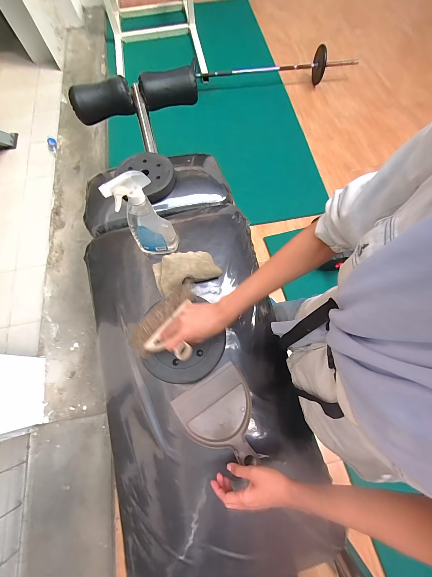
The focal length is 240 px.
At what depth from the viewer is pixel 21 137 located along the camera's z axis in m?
1.951

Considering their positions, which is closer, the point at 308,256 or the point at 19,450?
the point at 308,256

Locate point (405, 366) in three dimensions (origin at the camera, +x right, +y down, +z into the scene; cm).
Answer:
(12.7, 5.2, 16.0)

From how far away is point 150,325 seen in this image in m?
0.504

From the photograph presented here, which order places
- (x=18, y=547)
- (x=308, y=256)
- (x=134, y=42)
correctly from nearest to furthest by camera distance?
(x=308, y=256) < (x=18, y=547) < (x=134, y=42)

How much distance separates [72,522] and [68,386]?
50.8cm

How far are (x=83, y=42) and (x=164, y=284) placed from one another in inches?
92.97

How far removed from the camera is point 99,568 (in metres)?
0.911

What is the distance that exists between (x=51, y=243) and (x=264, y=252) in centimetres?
120.8

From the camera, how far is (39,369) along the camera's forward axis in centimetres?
114.5

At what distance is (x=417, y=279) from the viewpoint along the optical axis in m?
0.151

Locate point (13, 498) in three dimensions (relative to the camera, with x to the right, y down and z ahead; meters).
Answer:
(-0.838, 0.871, 0.996)

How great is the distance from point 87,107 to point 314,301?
1118 millimetres

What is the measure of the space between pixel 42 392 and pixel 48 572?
64.7 cm

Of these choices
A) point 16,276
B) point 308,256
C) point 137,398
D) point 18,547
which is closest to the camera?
point 308,256

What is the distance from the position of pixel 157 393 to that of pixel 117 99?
43.15 inches

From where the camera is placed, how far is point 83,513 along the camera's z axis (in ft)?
3.122

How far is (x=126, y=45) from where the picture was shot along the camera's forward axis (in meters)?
1.910

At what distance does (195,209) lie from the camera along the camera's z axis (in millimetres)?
729

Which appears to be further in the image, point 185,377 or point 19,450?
point 19,450

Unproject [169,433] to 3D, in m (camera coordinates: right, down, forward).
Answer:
(-0.096, 0.302, 0.499)

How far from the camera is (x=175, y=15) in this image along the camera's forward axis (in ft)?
6.393

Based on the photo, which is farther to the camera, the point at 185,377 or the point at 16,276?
the point at 16,276
